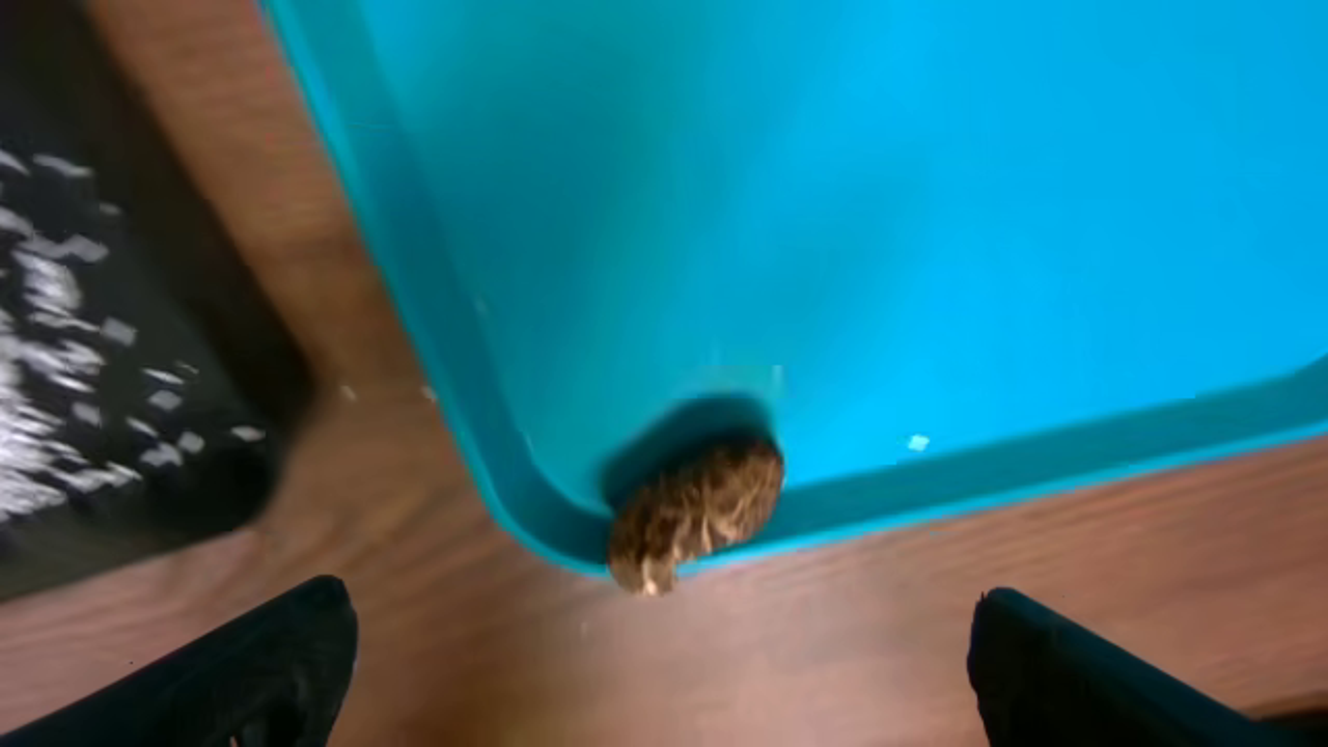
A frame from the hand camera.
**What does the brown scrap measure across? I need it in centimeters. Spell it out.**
Three centimetres

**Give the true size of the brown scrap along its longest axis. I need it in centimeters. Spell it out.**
Six centimetres

